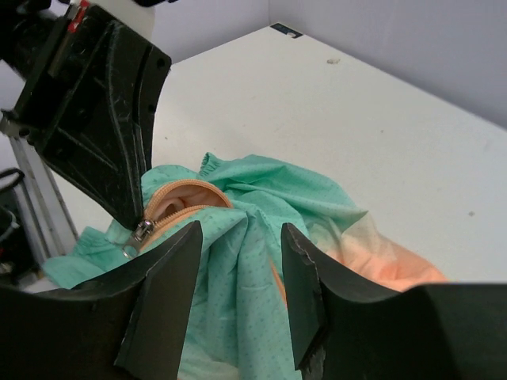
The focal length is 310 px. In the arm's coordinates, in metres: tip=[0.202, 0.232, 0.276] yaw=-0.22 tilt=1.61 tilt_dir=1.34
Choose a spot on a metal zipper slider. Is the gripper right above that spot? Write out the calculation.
Metal zipper slider: pixel (141, 232)
Going straight down, the gripper lands at: (263, 365)
Error right in the image ≈ -0.064 m
Error up in the image ≈ 0.020 m
Image right, in the arm's axes = (cos(yaw), sin(yaw)) = (cos(-0.22), sin(-0.22)) = (0.976, -0.218)
Image up, in the arm's axes = (-sin(yaw), cos(yaw)) = (0.218, 0.976)
Move = error right × image right + error up × image up = -0.064 × (0.976, -0.218) + 0.020 × (0.218, 0.976) = (-0.058, 0.033) m
New position = tip + move = (0.202, 0.232) + (-0.058, 0.033) = (0.144, 0.265) m
Length of the move = √((-0.058)² + 0.033²) = 0.067 m
Lined up (within 0.02 m)? 0.067 ≥ 0.02, so no
